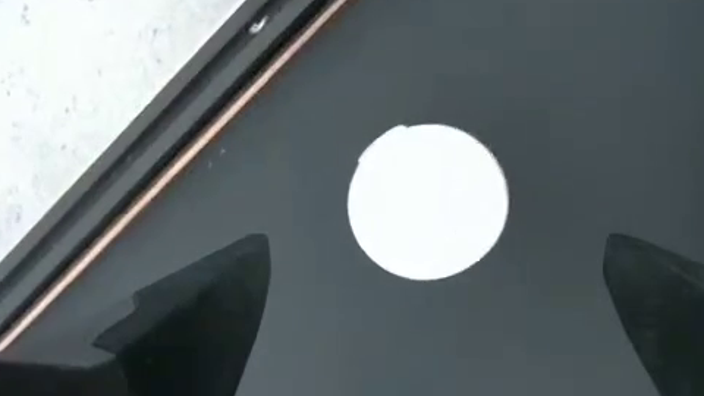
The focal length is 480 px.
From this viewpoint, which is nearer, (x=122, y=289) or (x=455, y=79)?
(x=455, y=79)

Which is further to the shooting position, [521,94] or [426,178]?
[521,94]

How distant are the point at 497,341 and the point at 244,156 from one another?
0.444ft

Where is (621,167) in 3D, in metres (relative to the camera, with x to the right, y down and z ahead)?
(0.108, -0.012, 0.181)

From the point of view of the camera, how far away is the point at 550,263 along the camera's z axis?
19.3 centimetres

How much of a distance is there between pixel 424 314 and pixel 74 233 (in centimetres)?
15.3

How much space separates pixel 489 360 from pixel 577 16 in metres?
0.15

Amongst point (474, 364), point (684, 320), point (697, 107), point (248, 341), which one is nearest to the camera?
point (684, 320)

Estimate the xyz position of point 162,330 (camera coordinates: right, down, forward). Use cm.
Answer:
(-2.7, 1.9, 7.0)

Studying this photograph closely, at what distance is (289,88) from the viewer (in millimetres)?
202

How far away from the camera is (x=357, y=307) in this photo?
0.21 meters

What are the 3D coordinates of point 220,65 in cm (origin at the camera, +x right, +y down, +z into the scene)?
(-5.1, -5.2, 18.9)

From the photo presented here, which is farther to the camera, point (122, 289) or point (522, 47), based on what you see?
point (122, 289)

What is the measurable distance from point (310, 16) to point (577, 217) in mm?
136

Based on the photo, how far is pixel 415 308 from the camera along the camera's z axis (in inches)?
8.12

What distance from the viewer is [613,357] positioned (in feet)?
0.64

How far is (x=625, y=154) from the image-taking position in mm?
180

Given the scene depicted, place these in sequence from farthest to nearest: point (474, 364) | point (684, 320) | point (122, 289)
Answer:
1. point (122, 289)
2. point (474, 364)
3. point (684, 320)

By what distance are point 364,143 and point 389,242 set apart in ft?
0.23

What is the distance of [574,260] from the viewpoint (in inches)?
7.50

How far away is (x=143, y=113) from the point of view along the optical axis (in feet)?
0.64

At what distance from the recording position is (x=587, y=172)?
0.18 metres
